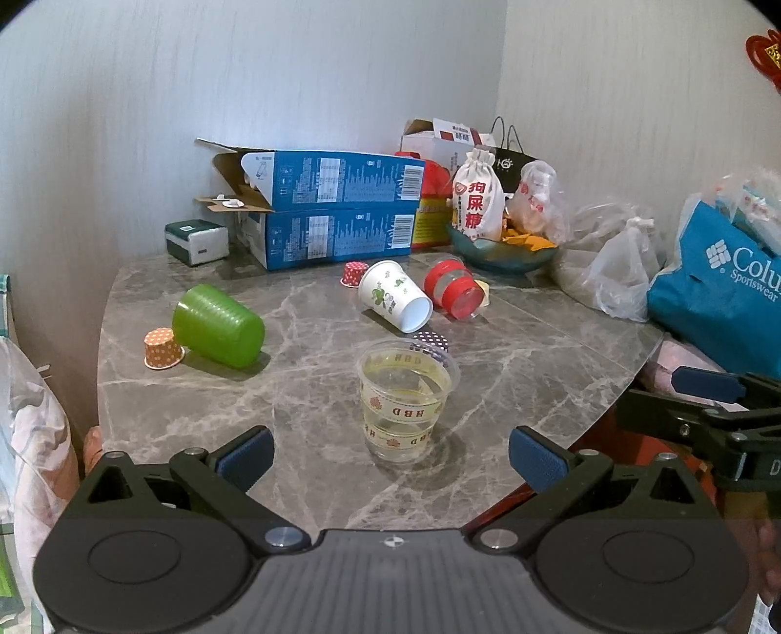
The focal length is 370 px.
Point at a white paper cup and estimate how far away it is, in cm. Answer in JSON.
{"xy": [386, 289], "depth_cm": 43.3}
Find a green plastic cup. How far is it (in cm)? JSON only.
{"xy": [213, 324], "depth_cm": 31.8}
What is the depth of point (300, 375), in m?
0.35
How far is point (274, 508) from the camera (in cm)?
21.9
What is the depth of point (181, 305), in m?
0.32
